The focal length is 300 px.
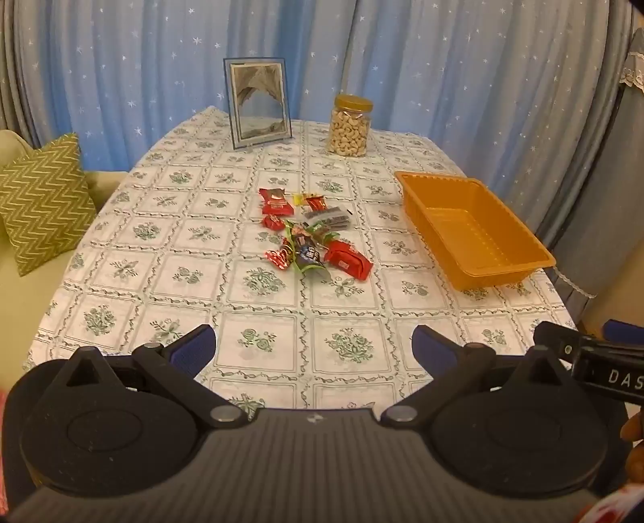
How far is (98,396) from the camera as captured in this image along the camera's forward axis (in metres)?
0.05

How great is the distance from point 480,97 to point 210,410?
1.24 m

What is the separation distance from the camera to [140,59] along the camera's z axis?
0.72 metres

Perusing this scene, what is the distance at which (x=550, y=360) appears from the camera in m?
0.07

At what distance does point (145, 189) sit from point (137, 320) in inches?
12.33

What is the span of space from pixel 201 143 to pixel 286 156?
23.0cm

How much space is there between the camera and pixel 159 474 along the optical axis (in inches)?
1.49

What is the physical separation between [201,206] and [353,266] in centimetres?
27.7

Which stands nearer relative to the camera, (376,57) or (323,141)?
(323,141)

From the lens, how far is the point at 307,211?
508 millimetres

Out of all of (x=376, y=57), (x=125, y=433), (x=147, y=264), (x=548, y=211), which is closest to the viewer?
(x=125, y=433)

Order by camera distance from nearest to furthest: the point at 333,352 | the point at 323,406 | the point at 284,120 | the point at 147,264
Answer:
the point at 323,406
the point at 333,352
the point at 147,264
the point at 284,120

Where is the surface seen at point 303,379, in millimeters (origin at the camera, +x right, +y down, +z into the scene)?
(-11, 124, 283)

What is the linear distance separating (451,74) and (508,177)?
58.3cm

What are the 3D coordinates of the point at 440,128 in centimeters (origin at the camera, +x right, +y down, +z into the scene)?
(48.1, -48.3, 101.0)

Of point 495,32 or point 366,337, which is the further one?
point 495,32

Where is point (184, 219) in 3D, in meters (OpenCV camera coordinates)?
(-0.210, -0.057, 0.453)

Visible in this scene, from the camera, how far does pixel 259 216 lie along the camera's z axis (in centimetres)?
48.2

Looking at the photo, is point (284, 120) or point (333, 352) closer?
point (333, 352)

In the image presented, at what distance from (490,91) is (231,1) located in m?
0.96

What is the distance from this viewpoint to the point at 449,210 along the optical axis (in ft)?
1.87

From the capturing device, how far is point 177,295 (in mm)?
341

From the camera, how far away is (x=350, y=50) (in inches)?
30.42
